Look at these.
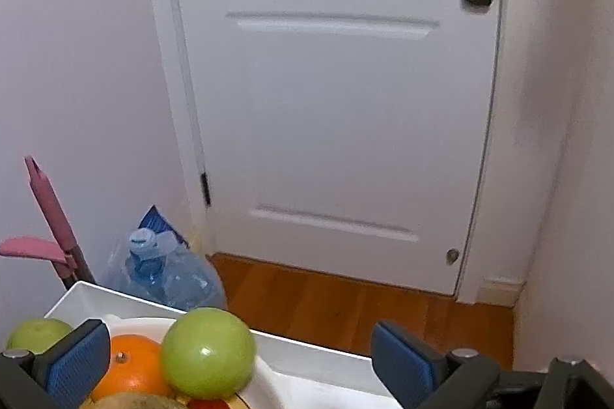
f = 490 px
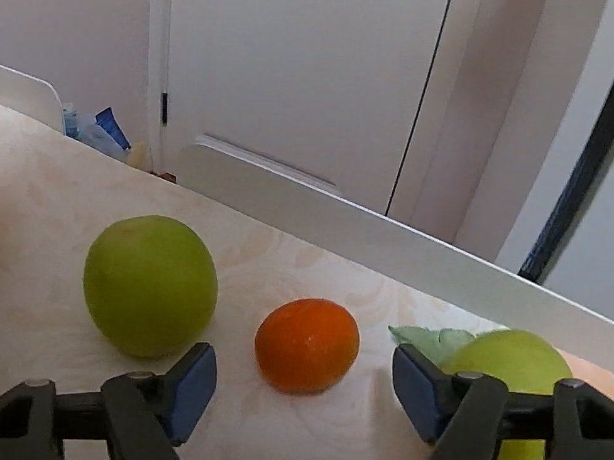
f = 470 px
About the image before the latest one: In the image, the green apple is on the left.
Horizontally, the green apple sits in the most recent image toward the left.
